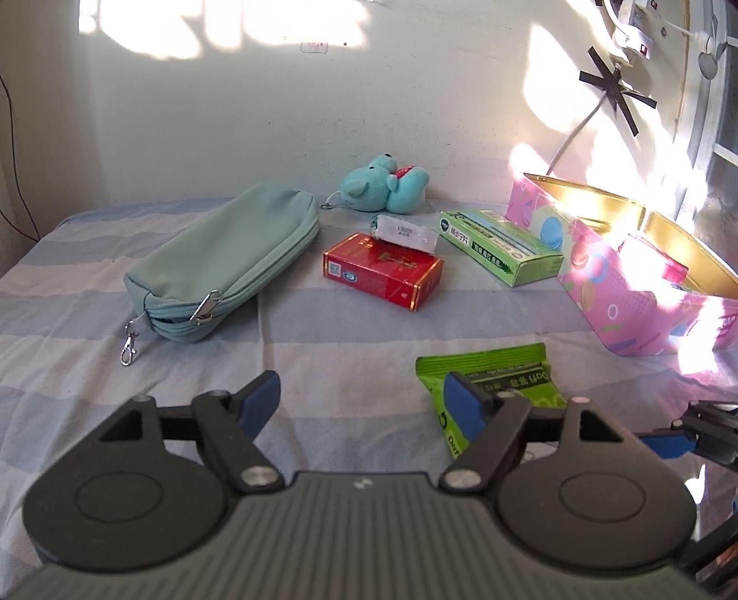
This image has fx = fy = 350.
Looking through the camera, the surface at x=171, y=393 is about 7 in away.
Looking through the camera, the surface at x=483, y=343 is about 10 in away.
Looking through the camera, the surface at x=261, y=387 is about 5 in away.
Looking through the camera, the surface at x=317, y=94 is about 16 in away.
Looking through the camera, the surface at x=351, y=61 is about 15 in away.
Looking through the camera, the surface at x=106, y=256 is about 12 in away.
